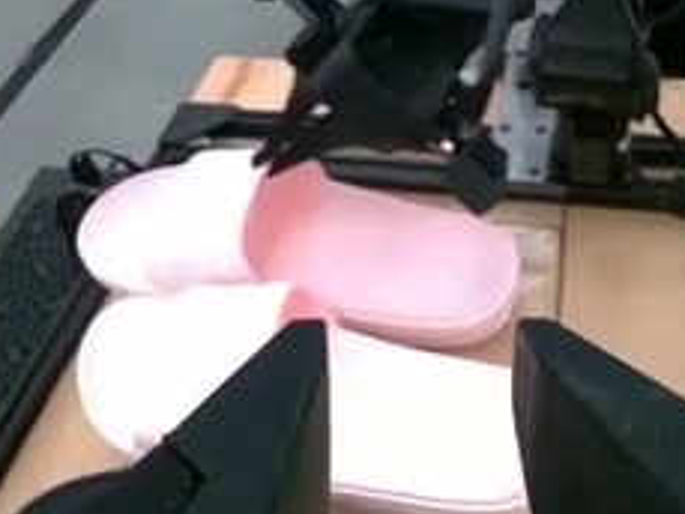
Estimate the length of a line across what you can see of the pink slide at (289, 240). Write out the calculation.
Physical size ≈ 25.5 cm
Edge pixels: (93, 205), (519, 282)
Size in the image = √((519 - 93)² + (282 - 205)²) = 433 px
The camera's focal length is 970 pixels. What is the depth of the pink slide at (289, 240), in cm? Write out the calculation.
Depth = focal length × physical size / size in the image = 970 × 25.5 / 433 = 57.1 cm
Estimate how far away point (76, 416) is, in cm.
68.9
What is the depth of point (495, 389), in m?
0.461
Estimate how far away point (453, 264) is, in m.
0.524
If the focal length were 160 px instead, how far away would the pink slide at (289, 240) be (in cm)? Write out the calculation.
Depth = focal length × physical size / size in the image = 160 × 25.5 / 433 = 9.4 cm
